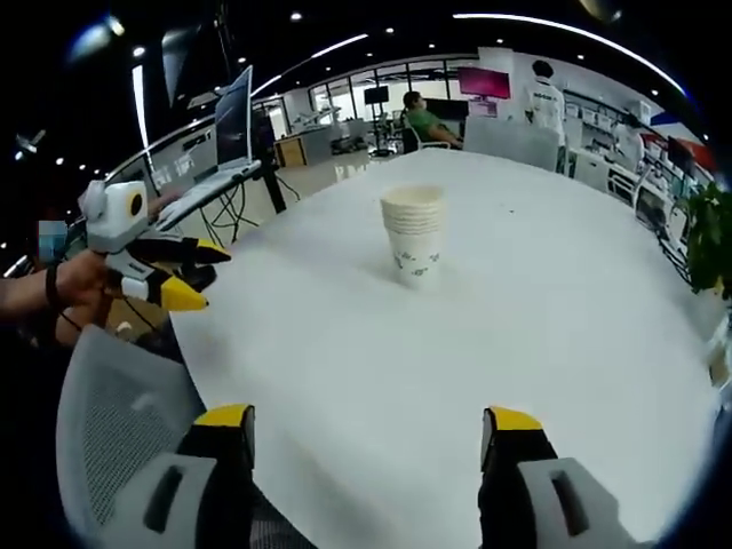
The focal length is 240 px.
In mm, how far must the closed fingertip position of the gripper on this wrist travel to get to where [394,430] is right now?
84

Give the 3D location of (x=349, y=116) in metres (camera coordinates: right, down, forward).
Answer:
(-0.397, -4.014, 4.430)

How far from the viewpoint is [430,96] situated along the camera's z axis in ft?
11.751

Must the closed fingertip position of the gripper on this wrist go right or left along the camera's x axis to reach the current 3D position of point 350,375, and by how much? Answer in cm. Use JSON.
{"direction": "left", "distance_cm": 2.7}

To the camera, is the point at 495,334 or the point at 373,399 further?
the point at 495,334

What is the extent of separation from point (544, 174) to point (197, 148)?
6226 mm

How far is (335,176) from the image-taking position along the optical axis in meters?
3.215

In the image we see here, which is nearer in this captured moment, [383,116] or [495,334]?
[495,334]

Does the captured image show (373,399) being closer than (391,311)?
Yes

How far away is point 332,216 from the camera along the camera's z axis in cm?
50.0

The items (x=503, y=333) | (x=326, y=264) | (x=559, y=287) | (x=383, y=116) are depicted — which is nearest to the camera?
(x=503, y=333)

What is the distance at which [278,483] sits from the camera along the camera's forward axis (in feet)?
0.493

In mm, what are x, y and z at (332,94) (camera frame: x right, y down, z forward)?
(-811, -4632, 4201)

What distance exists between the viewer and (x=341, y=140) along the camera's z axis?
14.021 ft

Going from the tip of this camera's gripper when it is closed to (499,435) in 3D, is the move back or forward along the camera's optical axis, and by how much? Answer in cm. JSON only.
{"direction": "back", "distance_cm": 5.7}

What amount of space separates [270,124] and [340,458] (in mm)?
6194

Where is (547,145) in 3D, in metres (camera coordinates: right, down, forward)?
(0.736, -0.594, 0.633)

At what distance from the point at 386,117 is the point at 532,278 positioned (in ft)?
16.702

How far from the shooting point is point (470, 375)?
20.5cm

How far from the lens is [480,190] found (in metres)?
0.522

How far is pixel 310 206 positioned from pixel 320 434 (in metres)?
0.529

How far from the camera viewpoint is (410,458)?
0.525 feet

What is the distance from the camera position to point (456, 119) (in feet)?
10.785

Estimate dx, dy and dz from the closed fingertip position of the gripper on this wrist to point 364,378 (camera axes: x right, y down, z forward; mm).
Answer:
(-14, 29, 96)

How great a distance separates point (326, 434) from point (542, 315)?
273 mm

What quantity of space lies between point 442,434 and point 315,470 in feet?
0.370

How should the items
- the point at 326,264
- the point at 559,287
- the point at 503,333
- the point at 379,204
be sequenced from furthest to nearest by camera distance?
the point at 379,204 → the point at 326,264 → the point at 559,287 → the point at 503,333
